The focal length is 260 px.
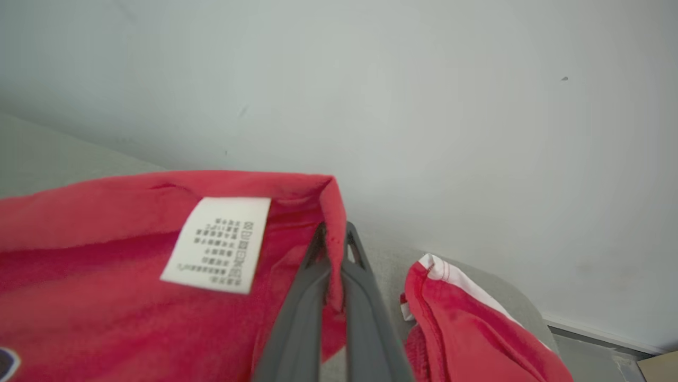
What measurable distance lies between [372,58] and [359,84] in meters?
0.035

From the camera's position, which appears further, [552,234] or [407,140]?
[552,234]

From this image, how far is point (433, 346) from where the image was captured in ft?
0.685

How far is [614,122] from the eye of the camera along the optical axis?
308 mm

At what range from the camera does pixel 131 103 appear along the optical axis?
0.410m

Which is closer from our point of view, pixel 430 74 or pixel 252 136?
pixel 430 74

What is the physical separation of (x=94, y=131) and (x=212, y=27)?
1.131 feet

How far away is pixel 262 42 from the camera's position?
0.318 m

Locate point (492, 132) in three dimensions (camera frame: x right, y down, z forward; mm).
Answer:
(207, -77, 348)

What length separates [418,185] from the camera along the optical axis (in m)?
0.432

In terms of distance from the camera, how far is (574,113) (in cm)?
31.1

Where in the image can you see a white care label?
(217, 243)

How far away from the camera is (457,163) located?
391 millimetres

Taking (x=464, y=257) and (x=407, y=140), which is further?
(x=464, y=257)

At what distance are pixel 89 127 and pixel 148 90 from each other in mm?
182

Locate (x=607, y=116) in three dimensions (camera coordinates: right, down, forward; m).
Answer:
(0.331, -0.091, 0.305)

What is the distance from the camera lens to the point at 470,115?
1.107 ft

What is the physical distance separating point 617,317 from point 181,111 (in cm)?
107.8
